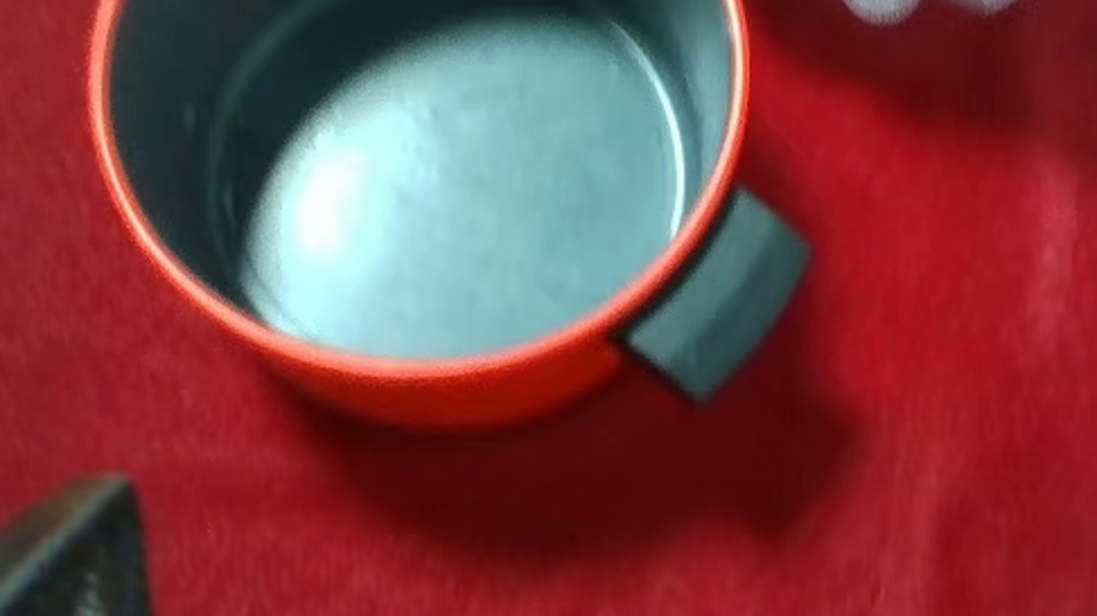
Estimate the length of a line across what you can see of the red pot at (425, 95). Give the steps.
True size ~ 14.0 cm
Edges: (95, 141), (747, 65)
Size in the image = sqrt((747 - 95)**2 + (141 - 65)**2) = 656 px
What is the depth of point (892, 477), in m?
0.343
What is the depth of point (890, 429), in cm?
34.7
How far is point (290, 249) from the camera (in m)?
0.357
